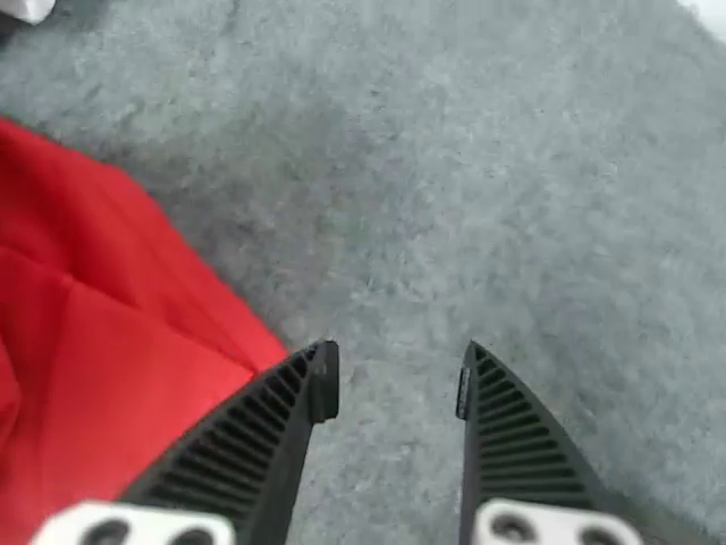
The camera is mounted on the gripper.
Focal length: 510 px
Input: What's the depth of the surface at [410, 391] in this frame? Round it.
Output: approx. 12 in
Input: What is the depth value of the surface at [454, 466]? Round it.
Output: approx. 11 in
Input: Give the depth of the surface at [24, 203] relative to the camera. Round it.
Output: approx. 10 in
